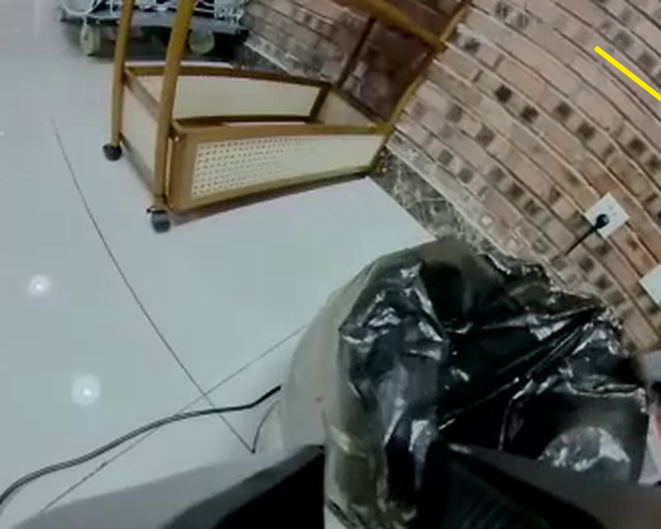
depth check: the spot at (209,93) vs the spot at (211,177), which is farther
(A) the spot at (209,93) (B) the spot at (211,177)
A
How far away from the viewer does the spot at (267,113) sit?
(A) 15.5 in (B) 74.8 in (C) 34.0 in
C
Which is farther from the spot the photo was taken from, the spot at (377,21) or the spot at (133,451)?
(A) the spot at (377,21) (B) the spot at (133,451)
A
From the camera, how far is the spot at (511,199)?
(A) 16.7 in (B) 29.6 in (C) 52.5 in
B
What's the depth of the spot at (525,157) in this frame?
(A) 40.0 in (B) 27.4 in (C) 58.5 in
B
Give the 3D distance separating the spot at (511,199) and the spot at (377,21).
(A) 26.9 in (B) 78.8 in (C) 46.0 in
A
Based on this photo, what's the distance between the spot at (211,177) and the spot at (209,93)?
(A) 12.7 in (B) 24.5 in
A
